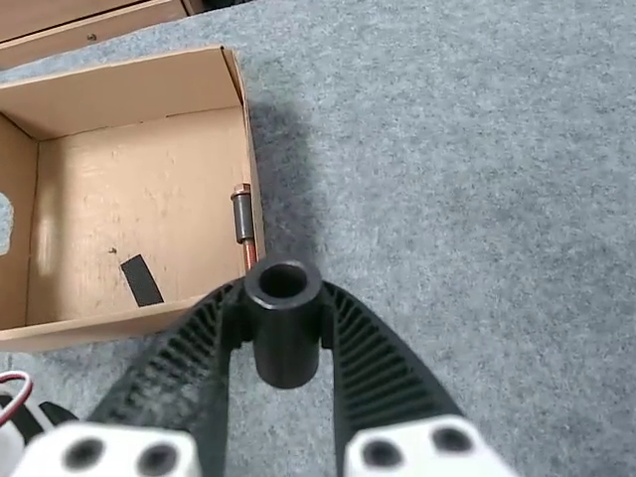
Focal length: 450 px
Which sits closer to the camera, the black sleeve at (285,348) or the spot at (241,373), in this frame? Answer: the black sleeve at (285,348)
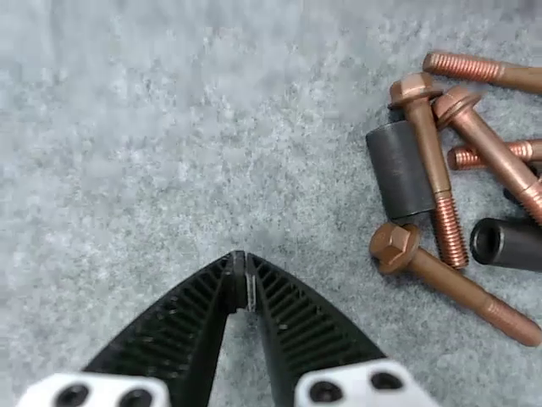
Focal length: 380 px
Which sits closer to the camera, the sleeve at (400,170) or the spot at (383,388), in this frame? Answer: the spot at (383,388)
